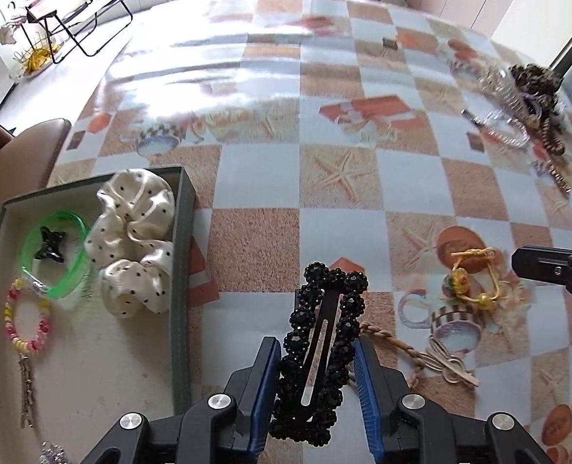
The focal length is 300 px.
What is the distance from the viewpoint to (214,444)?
5.7 cm

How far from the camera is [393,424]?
65 millimetres

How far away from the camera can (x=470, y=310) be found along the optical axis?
192 millimetres

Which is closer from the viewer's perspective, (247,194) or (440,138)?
(247,194)

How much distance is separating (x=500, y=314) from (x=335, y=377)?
0.175m

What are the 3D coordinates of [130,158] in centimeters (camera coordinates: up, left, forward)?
(7.1, 14.5, 24.6)

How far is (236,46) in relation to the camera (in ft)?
1.022

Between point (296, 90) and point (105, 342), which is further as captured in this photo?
point (296, 90)

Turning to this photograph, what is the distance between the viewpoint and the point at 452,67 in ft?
1.040

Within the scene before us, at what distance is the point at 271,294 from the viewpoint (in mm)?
198

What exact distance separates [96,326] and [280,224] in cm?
16.0

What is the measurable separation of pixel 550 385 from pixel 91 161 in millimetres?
486

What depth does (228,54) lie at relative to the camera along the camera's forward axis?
1.001 feet

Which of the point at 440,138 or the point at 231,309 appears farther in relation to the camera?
the point at 440,138

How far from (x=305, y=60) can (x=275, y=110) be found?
95 millimetres

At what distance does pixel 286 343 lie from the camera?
115 mm

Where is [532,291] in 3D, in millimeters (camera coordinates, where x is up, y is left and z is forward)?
(-47, -221, 198)

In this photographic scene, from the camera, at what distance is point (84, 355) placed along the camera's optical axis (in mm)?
171

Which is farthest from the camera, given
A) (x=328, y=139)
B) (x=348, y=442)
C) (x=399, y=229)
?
(x=328, y=139)

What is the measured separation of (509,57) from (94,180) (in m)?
0.620

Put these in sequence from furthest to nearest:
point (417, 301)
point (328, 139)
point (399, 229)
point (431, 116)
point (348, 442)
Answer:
point (431, 116) → point (328, 139) → point (399, 229) → point (417, 301) → point (348, 442)

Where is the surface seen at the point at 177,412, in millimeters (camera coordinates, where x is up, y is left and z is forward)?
(-98, 64, 138)

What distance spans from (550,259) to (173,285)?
22.0 cm
